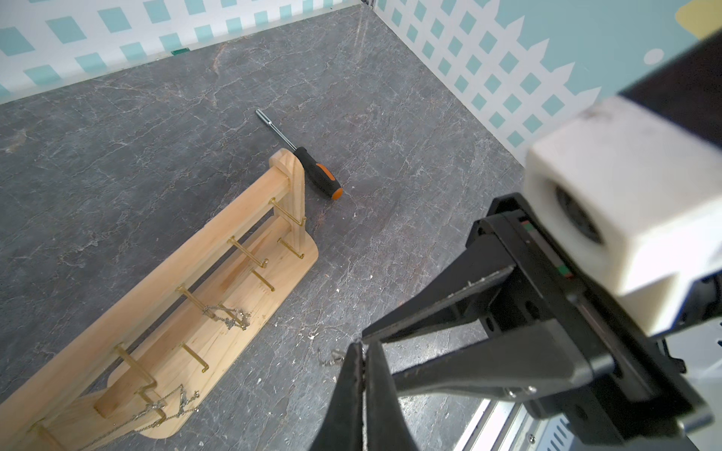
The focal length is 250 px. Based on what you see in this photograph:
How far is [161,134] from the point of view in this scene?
1.232 ft

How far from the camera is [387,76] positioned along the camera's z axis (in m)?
0.552

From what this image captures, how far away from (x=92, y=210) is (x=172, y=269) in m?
0.275

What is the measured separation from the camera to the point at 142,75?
0.403 m

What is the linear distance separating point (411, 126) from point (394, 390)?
0.498m

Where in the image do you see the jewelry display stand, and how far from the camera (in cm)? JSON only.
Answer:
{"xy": [175, 274], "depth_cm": 15.6}

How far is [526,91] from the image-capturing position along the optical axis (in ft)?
1.748

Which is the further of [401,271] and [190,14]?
[190,14]

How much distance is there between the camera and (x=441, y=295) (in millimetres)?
119

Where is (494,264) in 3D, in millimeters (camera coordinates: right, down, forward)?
(61, 20, 119)

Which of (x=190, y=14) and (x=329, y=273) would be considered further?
(x=190, y=14)

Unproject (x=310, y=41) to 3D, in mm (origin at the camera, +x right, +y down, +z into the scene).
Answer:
(-113, -350, 534)

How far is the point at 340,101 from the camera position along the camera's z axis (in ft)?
1.605

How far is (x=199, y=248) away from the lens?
0.539 ft

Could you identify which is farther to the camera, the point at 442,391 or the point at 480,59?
the point at 480,59

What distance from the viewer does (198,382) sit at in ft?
0.887

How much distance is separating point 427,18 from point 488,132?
0.304m

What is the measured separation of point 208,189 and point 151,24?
0.994 ft

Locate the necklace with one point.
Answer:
(330, 356)
